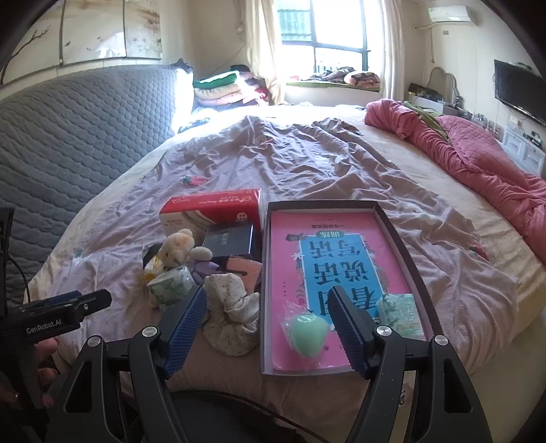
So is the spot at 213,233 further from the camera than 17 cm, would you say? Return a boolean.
true

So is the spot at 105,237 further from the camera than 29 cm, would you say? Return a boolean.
true

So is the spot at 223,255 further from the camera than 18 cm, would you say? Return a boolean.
true

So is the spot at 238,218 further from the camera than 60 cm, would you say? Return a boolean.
false

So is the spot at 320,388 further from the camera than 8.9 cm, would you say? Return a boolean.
true

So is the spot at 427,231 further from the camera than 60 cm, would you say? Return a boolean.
false

